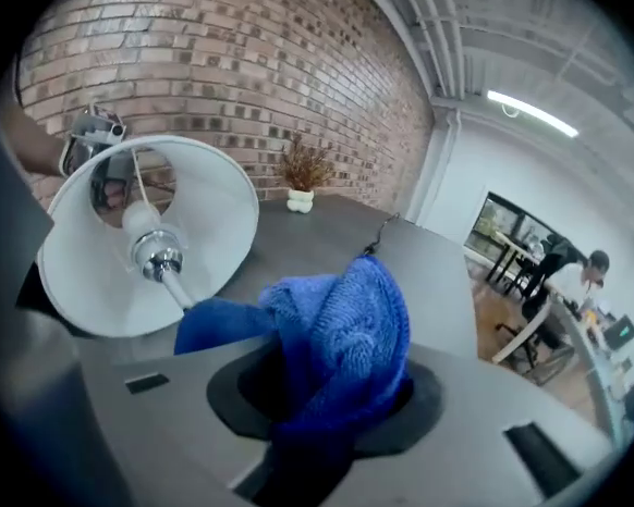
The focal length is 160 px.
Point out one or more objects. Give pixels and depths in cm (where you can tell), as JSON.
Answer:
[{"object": "shade", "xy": [207, 208]}, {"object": "cloth", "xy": [343, 338], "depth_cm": 6.9}]

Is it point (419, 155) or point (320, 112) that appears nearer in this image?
point (320, 112)

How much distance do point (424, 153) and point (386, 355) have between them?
3.75 m

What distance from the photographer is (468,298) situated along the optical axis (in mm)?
319

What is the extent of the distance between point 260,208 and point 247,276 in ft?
1.24

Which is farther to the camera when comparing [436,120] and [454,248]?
[436,120]

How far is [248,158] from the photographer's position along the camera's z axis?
62.5 cm

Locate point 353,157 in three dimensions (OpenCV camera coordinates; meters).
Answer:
(0.277, -0.742, 1.132)

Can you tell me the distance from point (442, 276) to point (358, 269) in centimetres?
45.1

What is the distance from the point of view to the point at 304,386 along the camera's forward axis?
0.252ft

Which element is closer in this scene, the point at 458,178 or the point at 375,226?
the point at 375,226

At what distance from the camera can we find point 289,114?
634mm

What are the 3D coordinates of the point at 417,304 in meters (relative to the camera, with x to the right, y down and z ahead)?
(0.199, 0.102, 0.287)

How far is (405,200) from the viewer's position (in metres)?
2.84

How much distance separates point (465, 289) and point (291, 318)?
0.50m

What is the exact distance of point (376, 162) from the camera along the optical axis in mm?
1405

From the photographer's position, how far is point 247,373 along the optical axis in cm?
6.3

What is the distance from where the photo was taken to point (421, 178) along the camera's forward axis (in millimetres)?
2842
